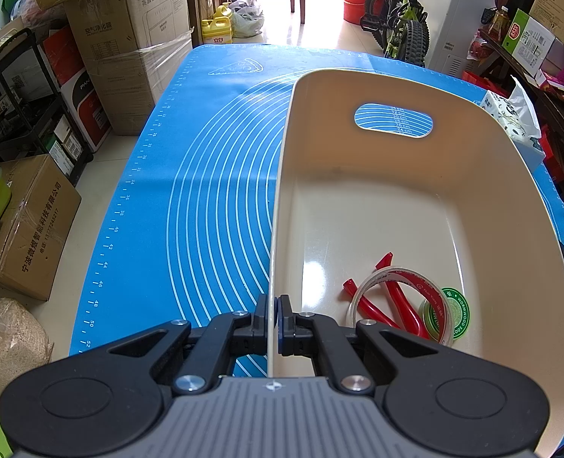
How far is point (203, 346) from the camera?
0.244 feet

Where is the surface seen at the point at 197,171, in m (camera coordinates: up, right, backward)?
(0.063, -0.091, -0.291)

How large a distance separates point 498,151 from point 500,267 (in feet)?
0.344

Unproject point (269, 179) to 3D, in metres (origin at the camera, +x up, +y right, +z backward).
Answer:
(0.051, -0.013, -0.288)

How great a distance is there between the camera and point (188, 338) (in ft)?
0.268

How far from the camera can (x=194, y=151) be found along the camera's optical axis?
1.001 ft

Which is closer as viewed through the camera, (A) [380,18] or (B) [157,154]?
(B) [157,154]

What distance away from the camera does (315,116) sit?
0.758 ft

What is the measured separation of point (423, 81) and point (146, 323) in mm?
558

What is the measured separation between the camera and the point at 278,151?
1.012 ft

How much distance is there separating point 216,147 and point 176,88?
0.526 feet

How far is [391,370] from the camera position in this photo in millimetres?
63

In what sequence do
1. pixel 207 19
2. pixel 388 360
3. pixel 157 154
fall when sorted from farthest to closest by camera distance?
pixel 207 19
pixel 157 154
pixel 388 360

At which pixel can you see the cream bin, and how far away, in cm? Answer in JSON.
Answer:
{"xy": [406, 198], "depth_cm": 27.7}

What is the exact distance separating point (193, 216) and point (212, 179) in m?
0.048

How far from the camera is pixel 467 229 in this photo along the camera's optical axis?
0.248m

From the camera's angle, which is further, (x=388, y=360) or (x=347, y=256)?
(x=347, y=256)

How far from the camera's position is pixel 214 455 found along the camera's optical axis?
37 mm
